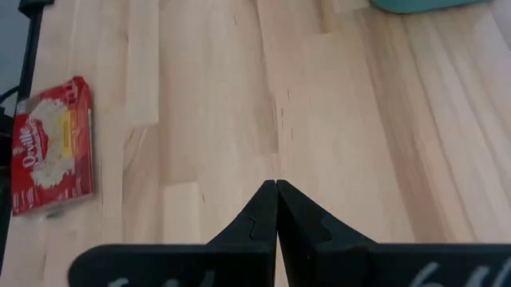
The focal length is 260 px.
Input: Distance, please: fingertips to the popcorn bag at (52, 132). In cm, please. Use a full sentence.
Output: Distance from the claw tips to the popcorn bag is estimated at 33.3 centimeters.
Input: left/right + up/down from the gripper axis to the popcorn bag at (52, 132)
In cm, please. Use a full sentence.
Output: To line the gripper up with the popcorn bag at (52, 132) in its own frame, it should move 25.9 centimeters to the left and 4.0 centimeters down.
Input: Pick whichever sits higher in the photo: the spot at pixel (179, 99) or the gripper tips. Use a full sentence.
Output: In the photo, the spot at pixel (179, 99) appears higher than the gripper tips.
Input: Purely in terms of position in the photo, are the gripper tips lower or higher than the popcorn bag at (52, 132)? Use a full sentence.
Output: In the photo, the gripper tips appear lower than the popcorn bag at (52, 132).
